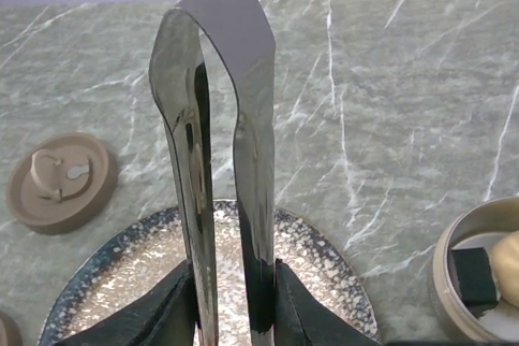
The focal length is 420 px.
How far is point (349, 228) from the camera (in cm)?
36.8
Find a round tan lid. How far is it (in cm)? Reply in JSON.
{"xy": [63, 182], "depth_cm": 43.1}
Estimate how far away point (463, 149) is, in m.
0.383
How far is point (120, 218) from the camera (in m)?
0.419
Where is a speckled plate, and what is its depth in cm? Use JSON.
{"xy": [142, 254], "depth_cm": 38.1}
